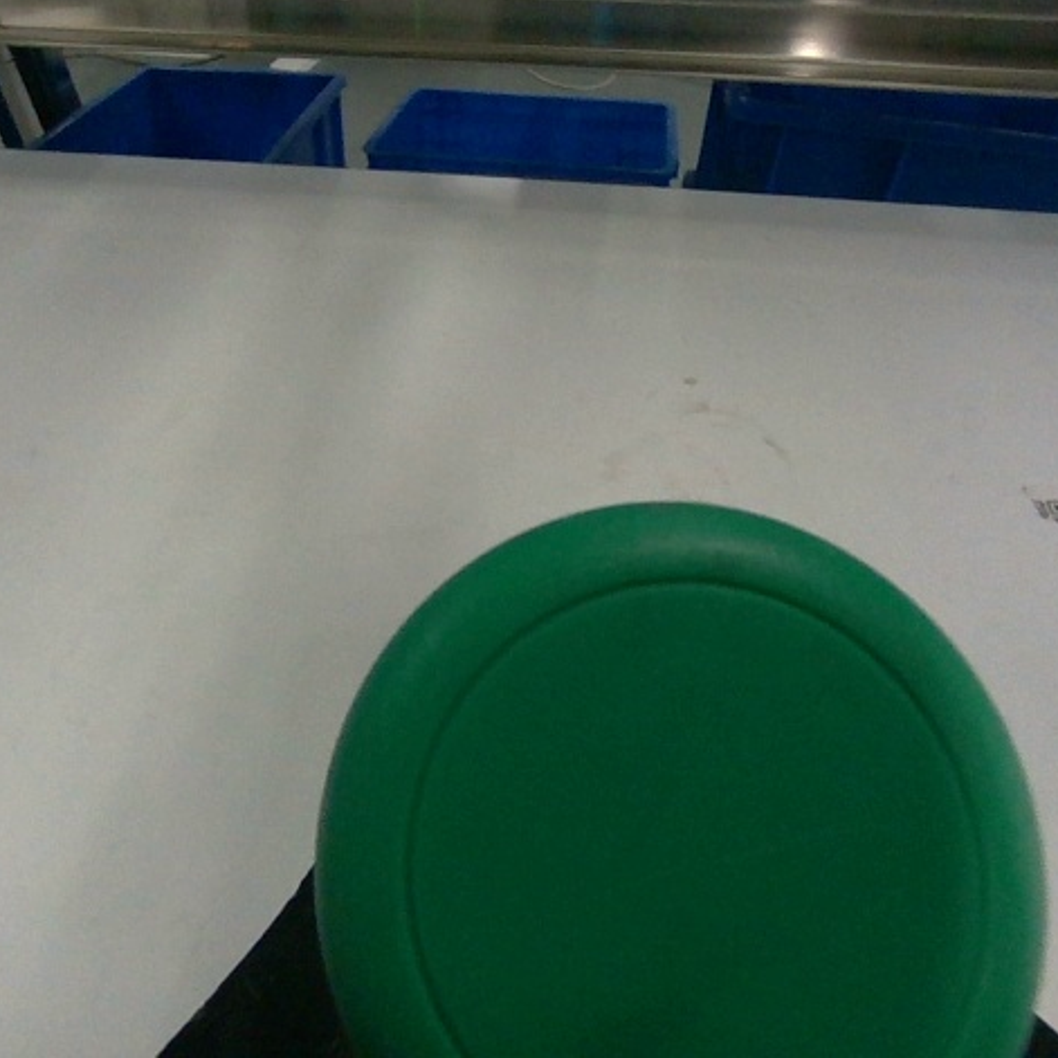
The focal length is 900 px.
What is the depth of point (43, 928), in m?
0.260
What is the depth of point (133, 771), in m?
0.293
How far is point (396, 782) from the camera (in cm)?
6.9
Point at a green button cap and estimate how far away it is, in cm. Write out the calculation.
Location: (675, 794)
Edge pixels: (329, 780), (1023, 780)
Size in the image = 1023 - 329 = 694 px
Real size ≈ 5.3 cm
Depth = focal length * real size / size in the image = 900 * 5.3 / 694 = 6.9 cm
